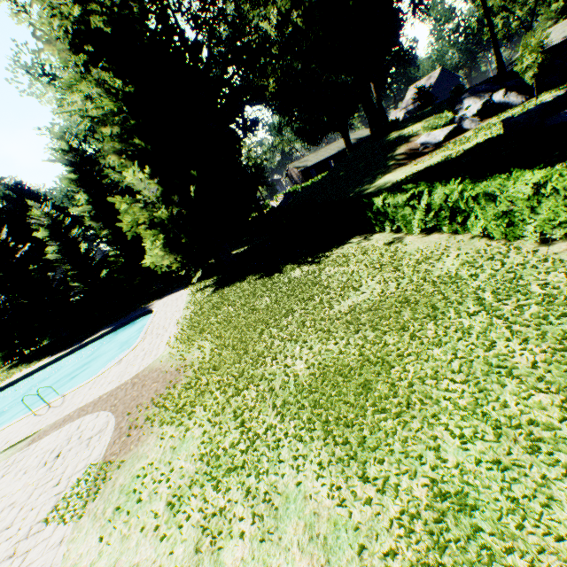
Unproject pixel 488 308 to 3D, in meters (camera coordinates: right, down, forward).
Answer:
(4.39, 0.54, 6.07)

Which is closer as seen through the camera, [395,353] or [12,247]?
[395,353]

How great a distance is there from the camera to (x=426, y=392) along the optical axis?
487cm

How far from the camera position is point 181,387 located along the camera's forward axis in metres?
8.95

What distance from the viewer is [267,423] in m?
5.89

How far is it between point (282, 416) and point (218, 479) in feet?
5.23

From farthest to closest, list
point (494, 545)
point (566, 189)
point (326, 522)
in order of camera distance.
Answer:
point (566, 189), point (326, 522), point (494, 545)

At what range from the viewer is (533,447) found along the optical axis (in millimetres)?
3535

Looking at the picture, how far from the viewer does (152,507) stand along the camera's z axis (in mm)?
5371

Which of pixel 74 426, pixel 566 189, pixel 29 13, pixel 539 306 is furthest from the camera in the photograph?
pixel 29 13

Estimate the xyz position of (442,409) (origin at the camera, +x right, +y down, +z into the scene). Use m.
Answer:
(2.49, 1.98, 4.44)

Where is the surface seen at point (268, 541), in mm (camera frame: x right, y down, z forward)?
(-205, 3614, 3967)

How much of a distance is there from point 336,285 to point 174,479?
24.6 feet

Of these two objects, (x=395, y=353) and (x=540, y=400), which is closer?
(x=540, y=400)

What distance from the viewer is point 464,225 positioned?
959 cm

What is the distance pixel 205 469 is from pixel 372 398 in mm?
3585

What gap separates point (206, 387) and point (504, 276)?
324 inches

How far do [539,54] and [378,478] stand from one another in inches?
1275

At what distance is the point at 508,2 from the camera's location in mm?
55938

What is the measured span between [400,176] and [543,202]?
16301 millimetres

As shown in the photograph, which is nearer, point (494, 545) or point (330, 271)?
point (494, 545)

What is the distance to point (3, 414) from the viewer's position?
21828 mm

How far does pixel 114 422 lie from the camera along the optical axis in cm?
891
